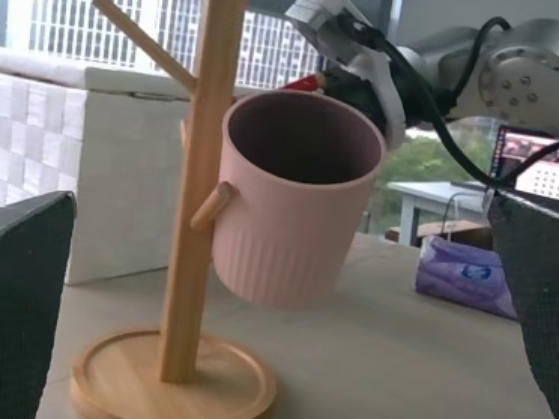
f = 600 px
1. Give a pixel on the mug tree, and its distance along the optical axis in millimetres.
(x=200, y=189), 329 millimetres
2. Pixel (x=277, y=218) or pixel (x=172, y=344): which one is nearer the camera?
pixel (x=277, y=218)
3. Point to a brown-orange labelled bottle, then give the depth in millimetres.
No brown-orange labelled bottle visible.
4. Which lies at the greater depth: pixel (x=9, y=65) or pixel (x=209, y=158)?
pixel (x=9, y=65)
